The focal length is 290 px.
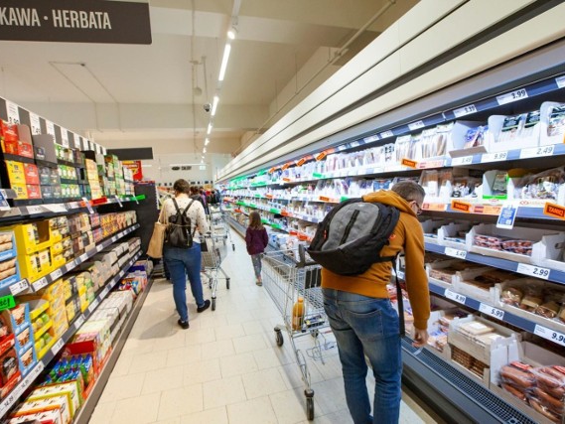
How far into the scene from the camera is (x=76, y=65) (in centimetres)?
641

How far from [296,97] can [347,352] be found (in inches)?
266

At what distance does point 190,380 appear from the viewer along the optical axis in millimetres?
2556

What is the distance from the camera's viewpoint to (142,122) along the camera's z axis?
954 centimetres

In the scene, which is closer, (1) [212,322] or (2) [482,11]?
(2) [482,11]

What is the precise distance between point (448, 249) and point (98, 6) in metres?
3.28

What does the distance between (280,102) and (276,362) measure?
25.2 feet

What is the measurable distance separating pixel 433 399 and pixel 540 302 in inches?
37.3

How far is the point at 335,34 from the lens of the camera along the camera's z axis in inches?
174

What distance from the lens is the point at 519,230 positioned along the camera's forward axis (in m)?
1.94

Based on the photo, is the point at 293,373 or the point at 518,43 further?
the point at 293,373

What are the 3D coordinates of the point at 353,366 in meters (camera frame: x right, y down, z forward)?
(0.42, 0.92, 1.72)

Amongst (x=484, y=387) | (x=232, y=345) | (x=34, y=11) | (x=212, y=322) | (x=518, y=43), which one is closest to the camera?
(x=518, y=43)

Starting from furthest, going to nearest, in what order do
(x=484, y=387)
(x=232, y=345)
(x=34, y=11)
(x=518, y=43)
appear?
(x=232, y=345)
(x=34, y=11)
(x=484, y=387)
(x=518, y=43)

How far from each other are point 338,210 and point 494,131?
3.61 ft

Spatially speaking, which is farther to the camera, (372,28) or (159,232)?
(372,28)

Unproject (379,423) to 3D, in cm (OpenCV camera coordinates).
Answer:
(53, 116, 160)

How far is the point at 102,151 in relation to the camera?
15.1ft

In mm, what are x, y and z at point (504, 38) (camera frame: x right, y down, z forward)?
(1097, -857, 1441)

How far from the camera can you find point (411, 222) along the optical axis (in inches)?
58.8

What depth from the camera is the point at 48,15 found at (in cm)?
220

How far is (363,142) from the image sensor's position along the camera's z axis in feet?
10.4

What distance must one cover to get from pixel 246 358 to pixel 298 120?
11.2ft
